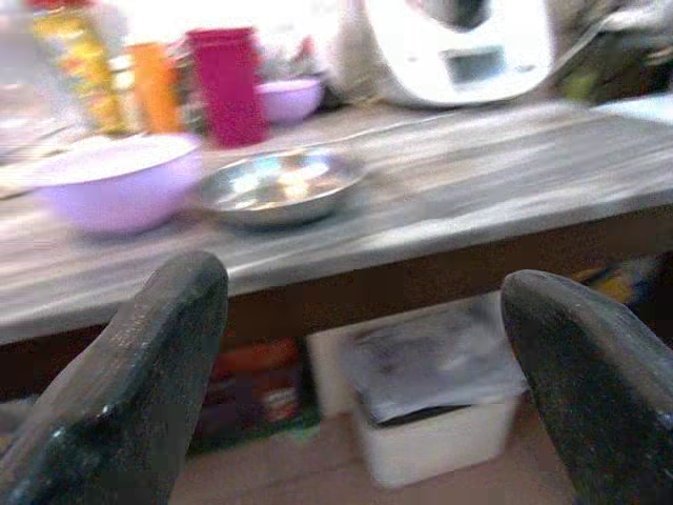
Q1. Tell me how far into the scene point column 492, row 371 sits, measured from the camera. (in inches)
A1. I'd estimate 31.9 inches.

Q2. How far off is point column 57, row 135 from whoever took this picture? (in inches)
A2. Approximately 29.3 inches.

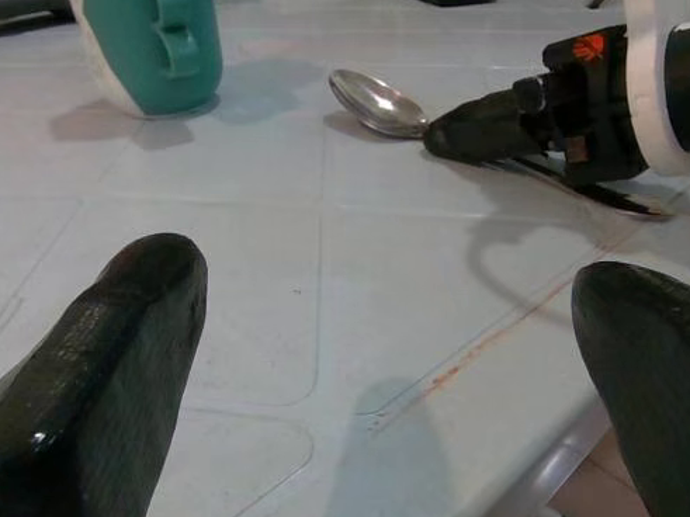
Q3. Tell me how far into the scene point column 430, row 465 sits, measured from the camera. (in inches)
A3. I'd estimate 5.7 inches.

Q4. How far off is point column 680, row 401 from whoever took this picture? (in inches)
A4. Approximately 2.8 inches.

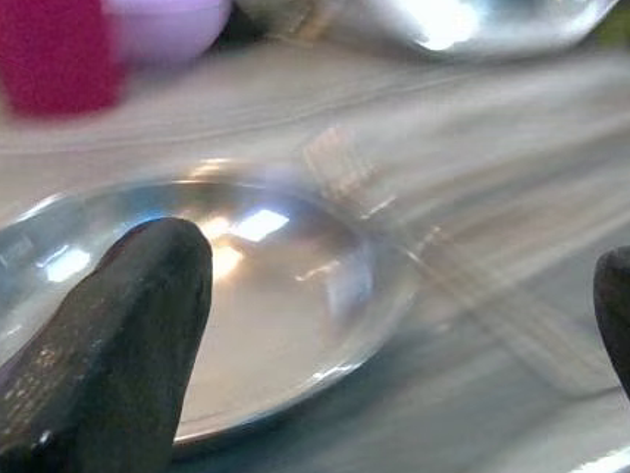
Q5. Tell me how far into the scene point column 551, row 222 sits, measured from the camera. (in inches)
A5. I'd estimate 11.4 inches.

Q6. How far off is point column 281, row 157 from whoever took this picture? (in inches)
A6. Approximately 14.3 inches.

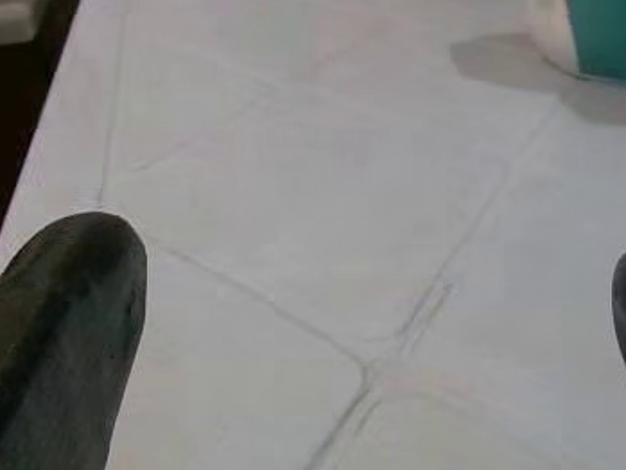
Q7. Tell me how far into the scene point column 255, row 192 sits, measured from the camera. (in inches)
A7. I'd estimate 9.2 inches.

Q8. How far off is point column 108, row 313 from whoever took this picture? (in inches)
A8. Approximately 3.4 inches.

